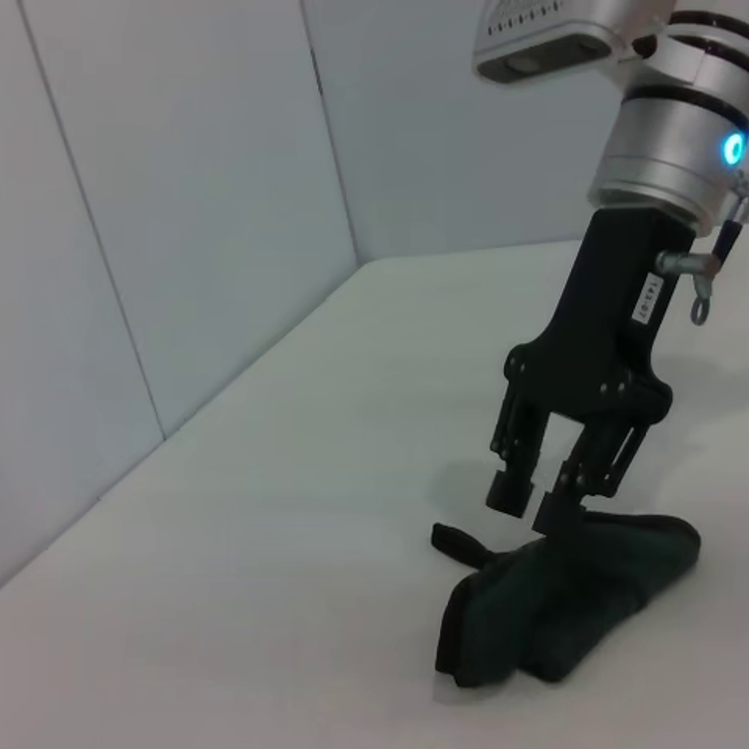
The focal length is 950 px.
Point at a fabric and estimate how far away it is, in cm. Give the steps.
Location: (539, 604)
Endpoints: (564, 537), (572, 669)
Apparent size = √((572 − 564)² + (669 − 537)²) = 132 px
Actual size ≈ 5.6 cm
Depth = focal length × actual size ÷ apparent size = 950 × 5.6 ÷ 132 = 40.3 cm
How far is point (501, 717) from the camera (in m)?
0.40
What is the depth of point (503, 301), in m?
0.83
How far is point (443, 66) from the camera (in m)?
0.90
